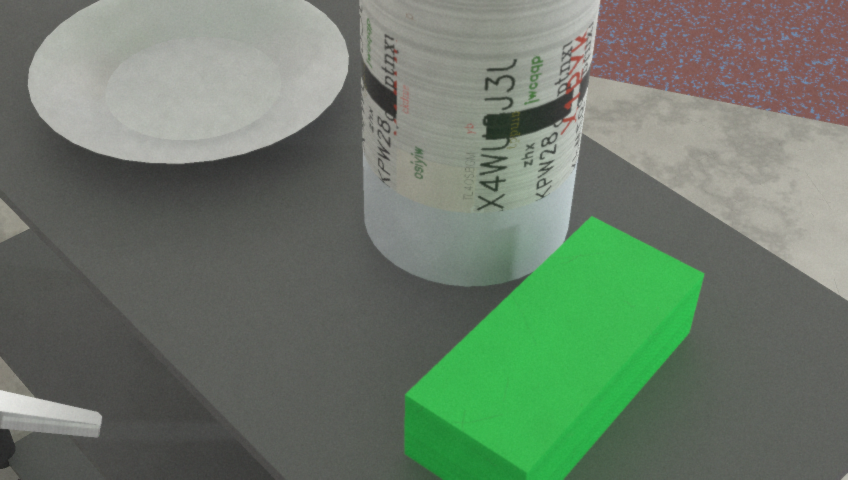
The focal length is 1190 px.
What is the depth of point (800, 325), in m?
0.468
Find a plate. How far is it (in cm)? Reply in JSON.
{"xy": [187, 76], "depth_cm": 57.3}
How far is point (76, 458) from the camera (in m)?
0.845
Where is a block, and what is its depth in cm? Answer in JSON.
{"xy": [552, 361], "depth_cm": 40.9}
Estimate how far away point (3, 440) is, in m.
0.830
